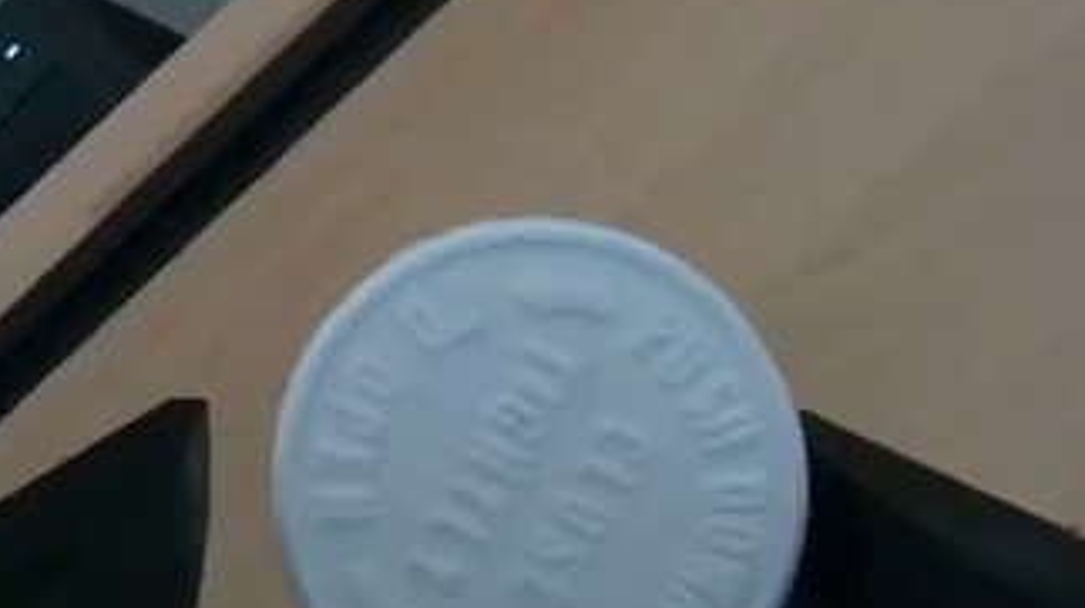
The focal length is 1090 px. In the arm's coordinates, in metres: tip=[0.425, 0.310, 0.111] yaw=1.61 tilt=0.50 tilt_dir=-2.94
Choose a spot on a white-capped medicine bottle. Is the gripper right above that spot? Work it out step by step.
White-capped medicine bottle: pixel (542, 482)
Where the gripper would land: (497, 463)
Gap right in the picture ≈ 0.004 m
Gap up in the picture ≈ -0.001 m
Picture right, in the arm's axes = (cos(yaw), sin(yaw)) = (cos(1.61), sin(1.61)) = (-0.039, 0.999)
Picture up, in the arm's axes = (-sin(yaw), cos(yaw)) = (-0.999, -0.039)
Move = gap right × picture right + gap up × picture up = 0.004 × (-0.039, 0.999) + (-0.001) × (-0.999, -0.039) = (0.001, 0.004) m
New position = tip + move = (0.425, 0.310) + (0.001, 0.004) = (0.426, 0.314) m
Length of the move = √(0.001² + 0.004²) = 0.004 m
Lined up (within 0.02 m)? 0.004 < 0.02, so yes
